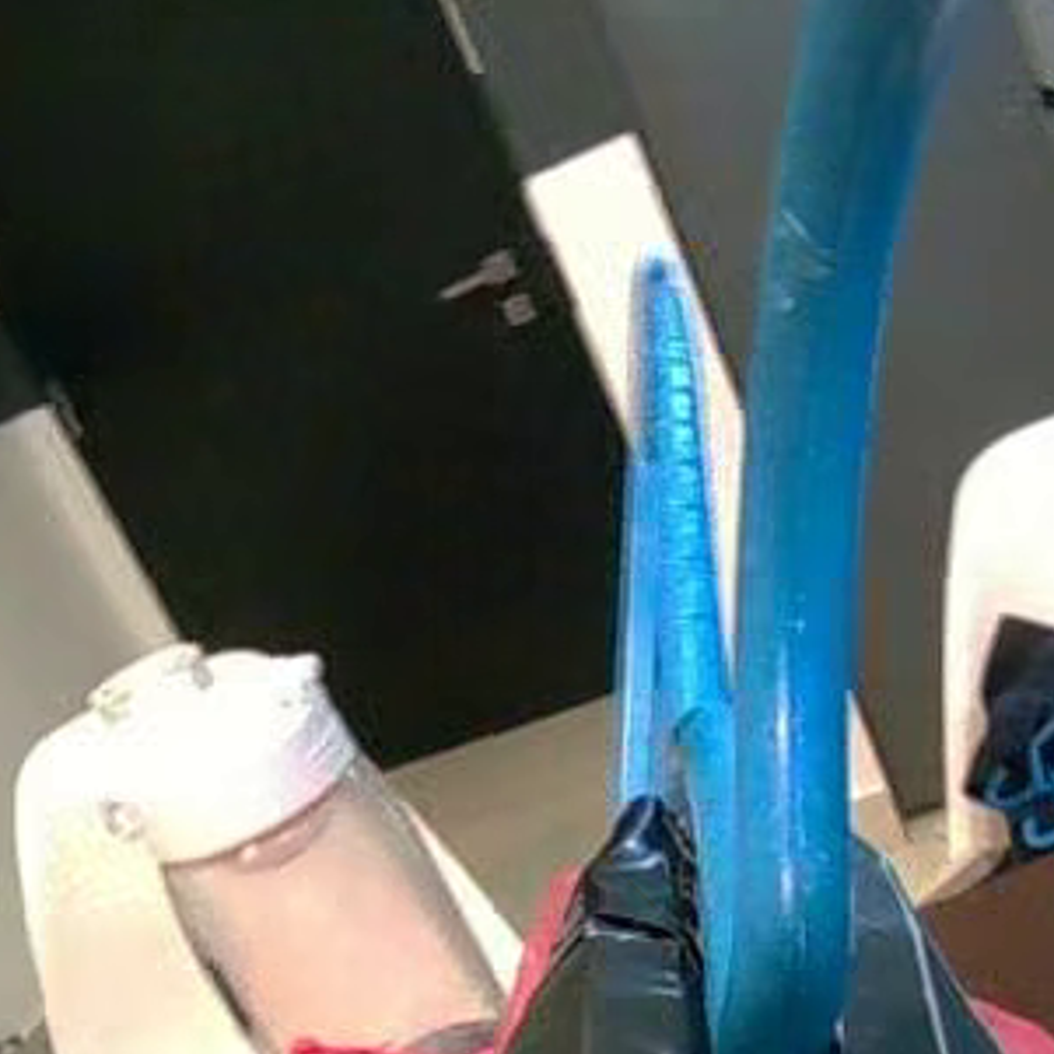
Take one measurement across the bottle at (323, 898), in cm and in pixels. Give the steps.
Physical size ≈ 7.2 cm
Opposite edges: (210, 970), (417, 839)
Apparent size = √((417 − 210)² + (970 − 839)²) = 245 px
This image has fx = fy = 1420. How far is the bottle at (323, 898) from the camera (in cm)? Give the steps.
Distance from the camera = focal length × physical size / apparent size = 1420 × 7.2 / 245 = 41.7 cm
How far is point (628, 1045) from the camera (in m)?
0.074
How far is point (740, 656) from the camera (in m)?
0.073
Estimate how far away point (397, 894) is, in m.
0.425
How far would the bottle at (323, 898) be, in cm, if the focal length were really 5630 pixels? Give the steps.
Distance from the camera = focal length × physical size / apparent size = 5630 × 7.2 / 245 = 165.5 cm
